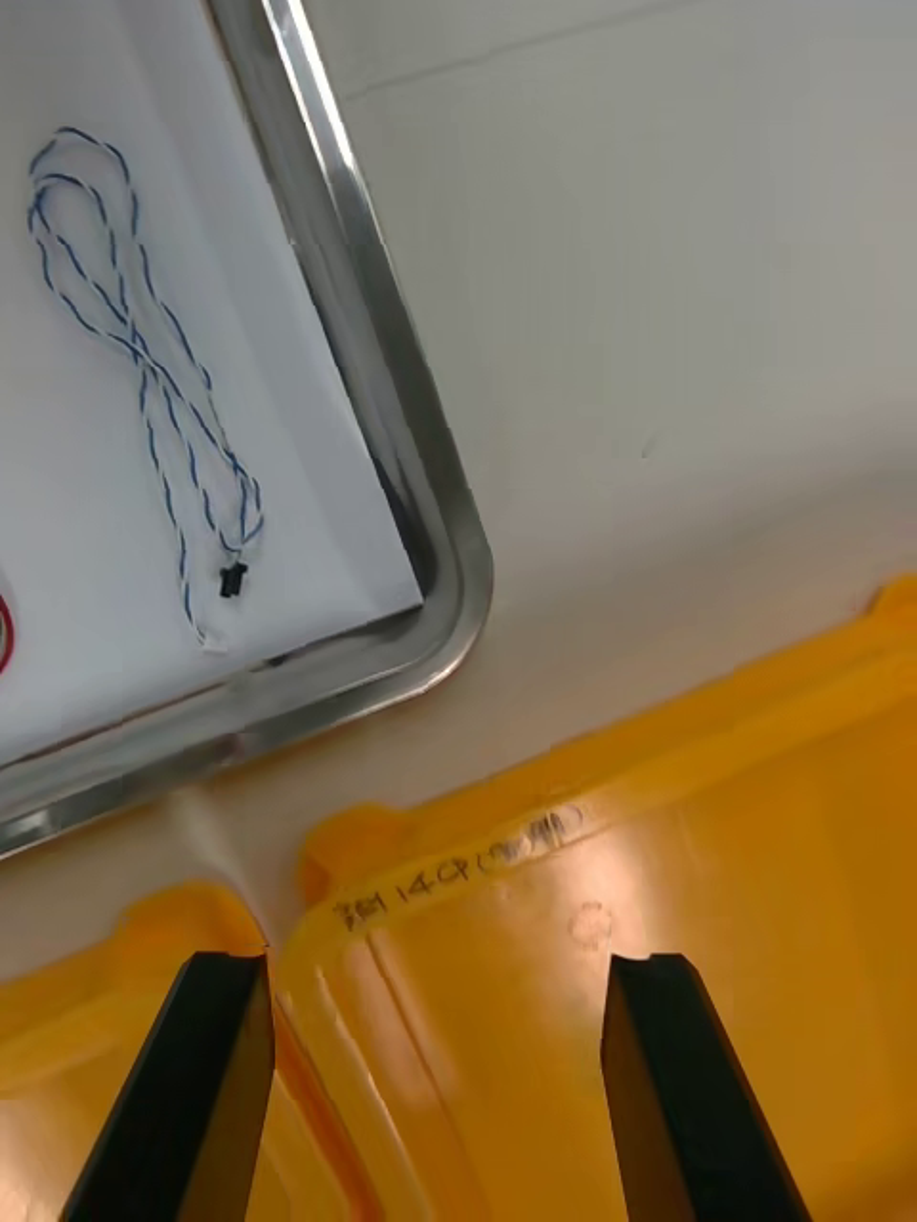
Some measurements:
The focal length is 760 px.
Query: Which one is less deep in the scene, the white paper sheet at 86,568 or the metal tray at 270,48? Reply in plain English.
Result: Of the metal tray at 270,48 and the white paper sheet at 86,568, the one nearer the lens is the metal tray.
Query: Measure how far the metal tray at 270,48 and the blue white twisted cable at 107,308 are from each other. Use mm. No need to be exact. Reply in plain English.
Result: The metal tray at 270,48 and the blue white twisted cable at 107,308 are 88 millimetres apart.
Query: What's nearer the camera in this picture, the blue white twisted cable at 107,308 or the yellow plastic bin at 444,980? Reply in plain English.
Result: Between the blue white twisted cable at 107,308 and the yellow plastic bin at 444,980, the one closer to the camera is the blue white twisted cable.
